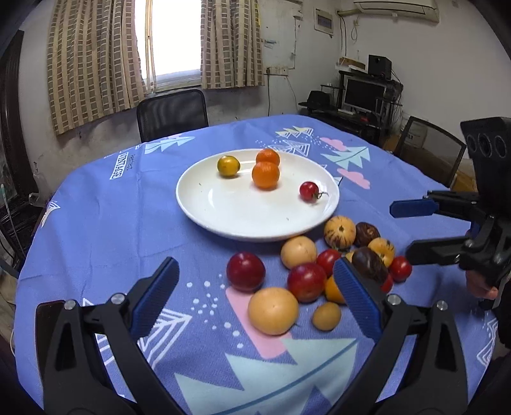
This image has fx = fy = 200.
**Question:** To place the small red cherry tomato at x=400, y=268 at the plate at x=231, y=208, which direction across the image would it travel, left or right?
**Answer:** left

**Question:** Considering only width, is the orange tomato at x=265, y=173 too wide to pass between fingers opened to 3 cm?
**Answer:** Yes

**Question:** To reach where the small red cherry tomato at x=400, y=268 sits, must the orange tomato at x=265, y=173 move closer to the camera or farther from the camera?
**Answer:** closer

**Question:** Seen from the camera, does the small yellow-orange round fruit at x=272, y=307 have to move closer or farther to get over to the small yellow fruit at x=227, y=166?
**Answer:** farther

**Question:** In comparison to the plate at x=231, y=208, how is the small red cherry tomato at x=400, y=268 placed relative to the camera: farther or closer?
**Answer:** closer

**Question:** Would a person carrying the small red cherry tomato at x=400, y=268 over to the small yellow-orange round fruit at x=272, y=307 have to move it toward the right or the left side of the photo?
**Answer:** left

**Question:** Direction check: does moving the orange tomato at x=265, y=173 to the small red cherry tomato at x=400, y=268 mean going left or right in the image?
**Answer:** right

